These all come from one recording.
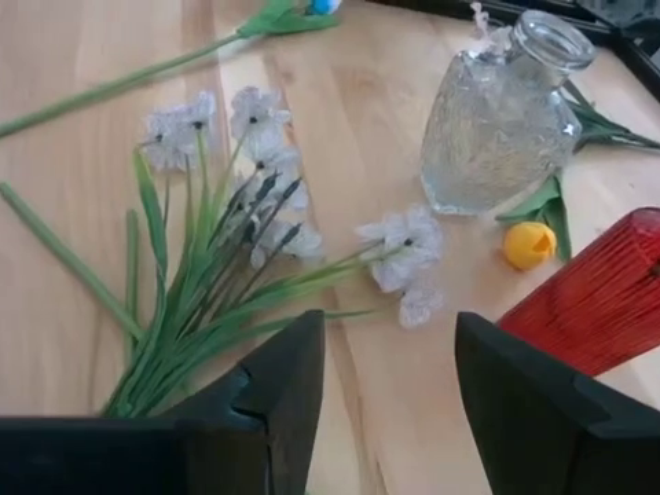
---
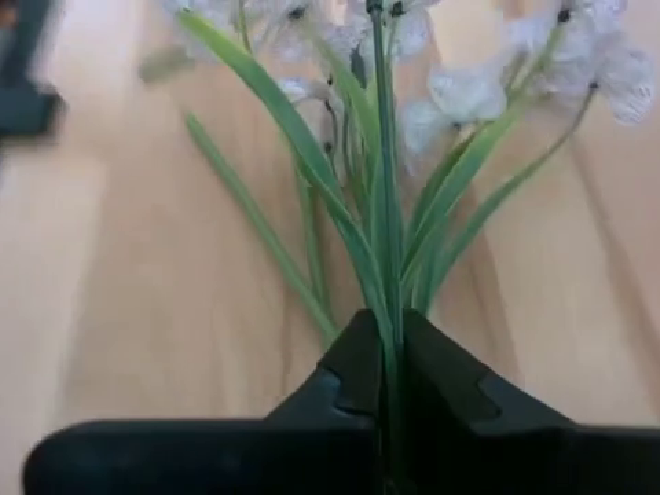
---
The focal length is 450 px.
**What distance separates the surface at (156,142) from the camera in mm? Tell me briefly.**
Its depth is about 180 mm.

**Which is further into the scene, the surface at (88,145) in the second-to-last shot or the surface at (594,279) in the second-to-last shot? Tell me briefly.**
The surface at (88,145) in the second-to-last shot, it's more distant.

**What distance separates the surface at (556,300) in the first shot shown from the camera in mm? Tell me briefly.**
It's about 207 mm away.

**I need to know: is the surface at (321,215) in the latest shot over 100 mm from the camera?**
Yep.

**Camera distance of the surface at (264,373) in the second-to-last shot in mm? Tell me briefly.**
It's 71 mm away.

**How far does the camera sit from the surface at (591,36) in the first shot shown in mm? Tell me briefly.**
569 mm or so.

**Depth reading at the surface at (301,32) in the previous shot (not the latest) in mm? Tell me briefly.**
Looks like 397 mm.

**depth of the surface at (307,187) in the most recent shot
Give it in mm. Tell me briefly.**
Depth: 165 mm.

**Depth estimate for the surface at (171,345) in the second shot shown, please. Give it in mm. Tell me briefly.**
140 mm.

